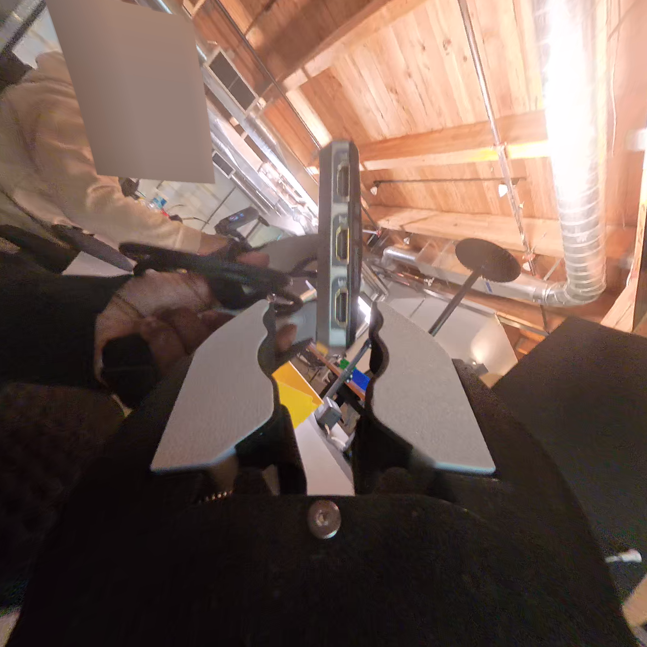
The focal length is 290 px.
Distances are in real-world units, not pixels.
**Question:** what is distance between pixel (x=12, y=477) and pixel (x=580, y=266)
**Answer:** ~324.5 cm

**Question:** what is distance between pixel (x=221, y=273) and pixel (x=353, y=229)
**Answer:** ~9.0 cm

**Question:** what is distance between pixel (x=161, y=435) and pixel (x=629, y=336)
**Answer:** ~81.4 cm

**Question:** Estimate the distance from the camera to pixel (x=161, y=435).
**Answer:** ~6.8 cm

**Question:** checking depth order, pixel (x=580, y=266) or pixel (x=353, y=229) nearer the camera?
**Answer:** pixel (x=353, y=229)

